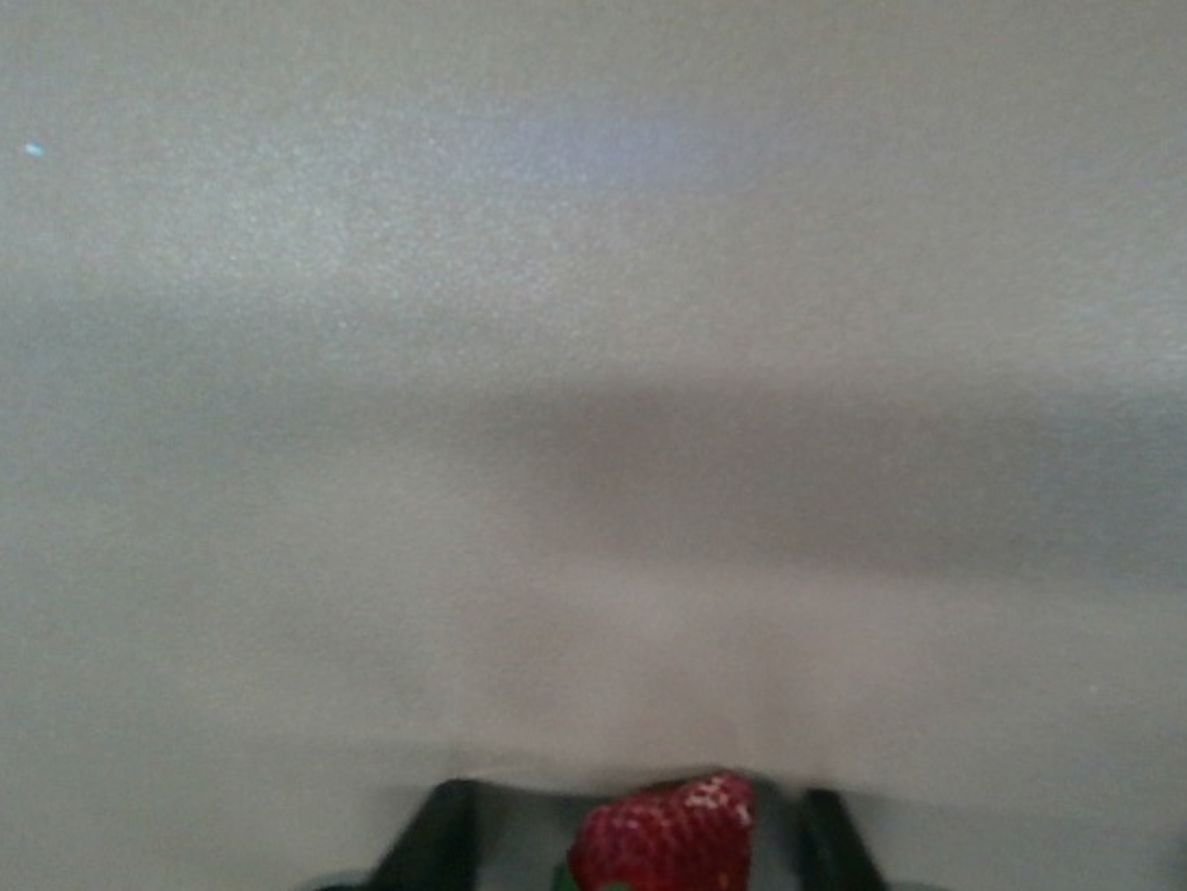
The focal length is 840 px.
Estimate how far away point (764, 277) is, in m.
0.13
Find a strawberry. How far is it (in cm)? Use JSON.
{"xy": [651, 885], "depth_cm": 12.6}
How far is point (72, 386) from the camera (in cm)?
13.9
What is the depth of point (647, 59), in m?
0.12
